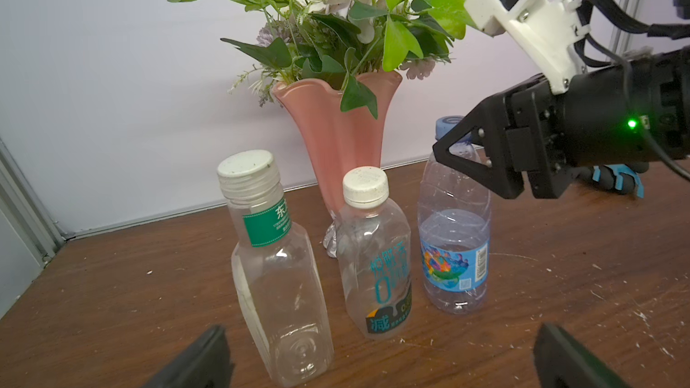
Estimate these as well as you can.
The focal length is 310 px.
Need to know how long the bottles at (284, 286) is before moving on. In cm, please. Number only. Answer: 20.8
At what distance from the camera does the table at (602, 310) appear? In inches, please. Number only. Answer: 12.9
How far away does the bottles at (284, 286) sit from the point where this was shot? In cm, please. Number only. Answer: 24.2
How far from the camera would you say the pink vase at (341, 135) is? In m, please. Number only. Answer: 0.338
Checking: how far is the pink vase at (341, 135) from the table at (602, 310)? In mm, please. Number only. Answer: 331
